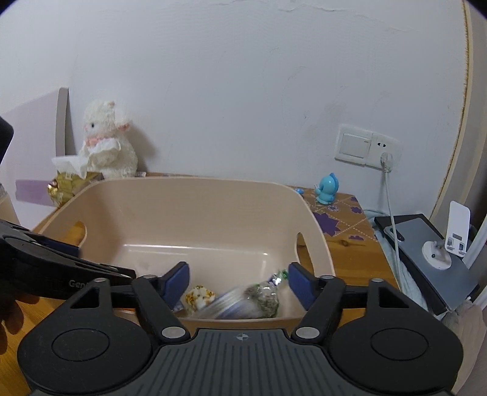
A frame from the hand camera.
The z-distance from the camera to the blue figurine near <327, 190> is 18.9 inches.
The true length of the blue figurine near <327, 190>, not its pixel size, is 3.0 inches.
